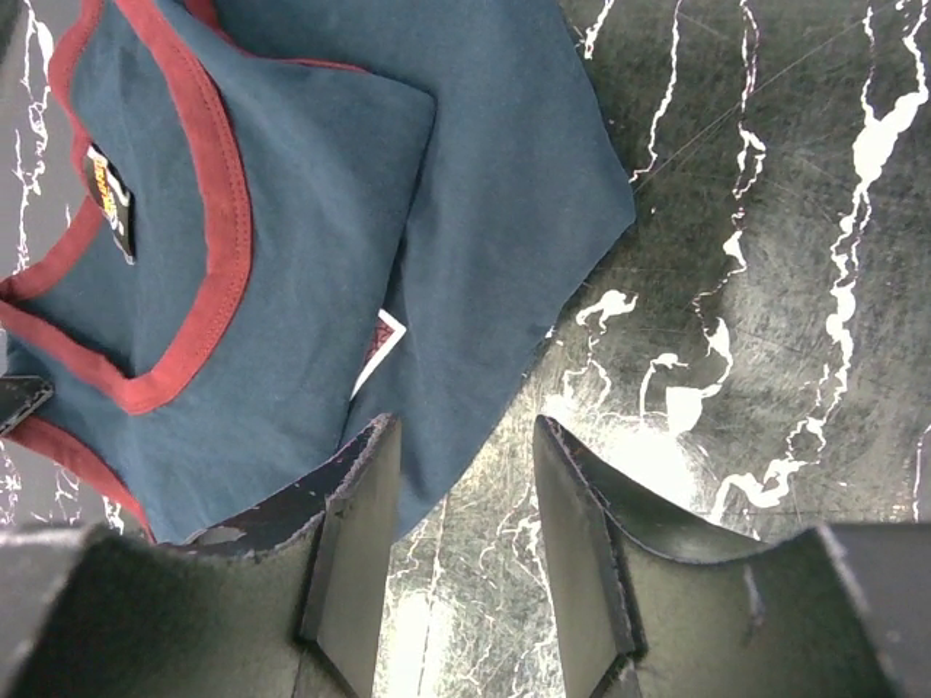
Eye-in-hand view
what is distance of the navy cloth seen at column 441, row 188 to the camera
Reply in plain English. 20.9 centimeters or so.
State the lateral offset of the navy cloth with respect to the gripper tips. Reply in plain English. Roughly 0.9 centimeters to the left.
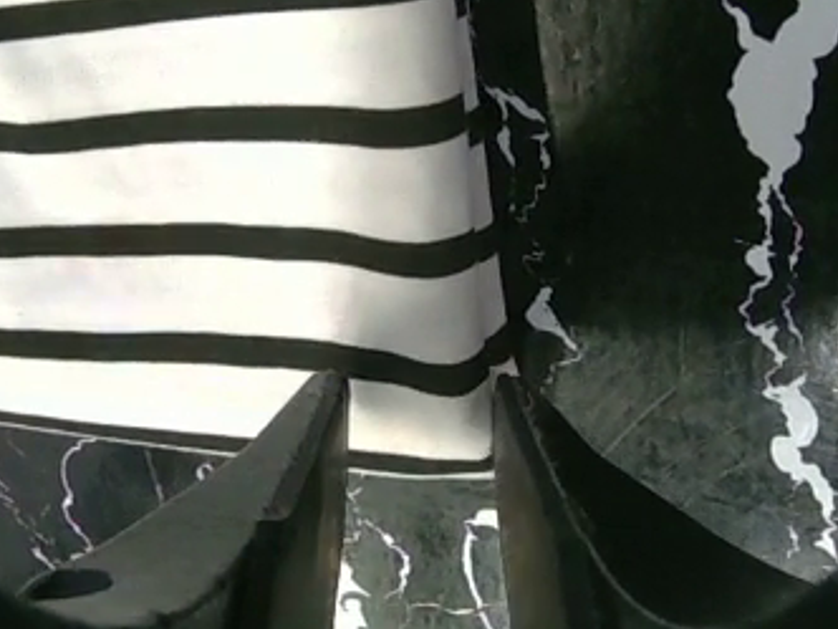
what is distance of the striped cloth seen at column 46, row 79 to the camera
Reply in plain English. 15.4 centimeters or so.
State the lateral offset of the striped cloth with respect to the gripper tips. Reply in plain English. Roughly 5.8 centimeters to the left.
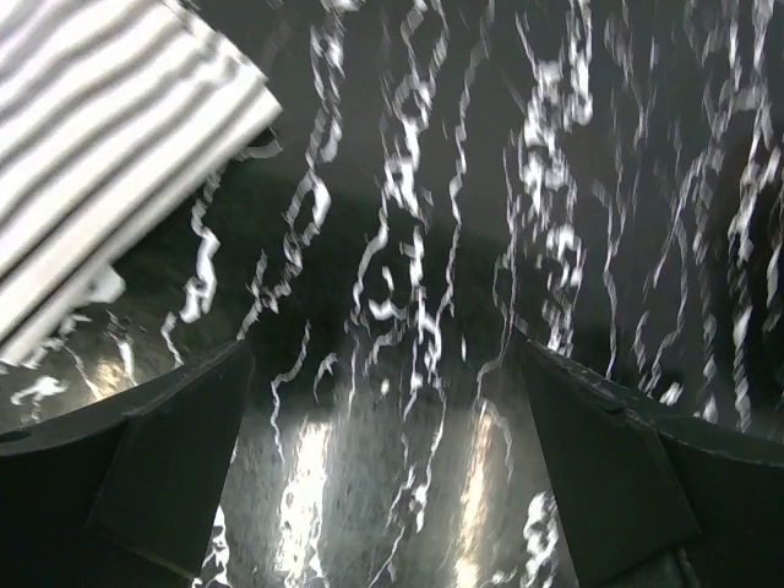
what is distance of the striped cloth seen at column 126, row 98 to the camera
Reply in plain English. 23.7 centimeters or so.
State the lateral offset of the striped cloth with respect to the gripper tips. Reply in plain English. Roughly 13.3 centimeters to the left.
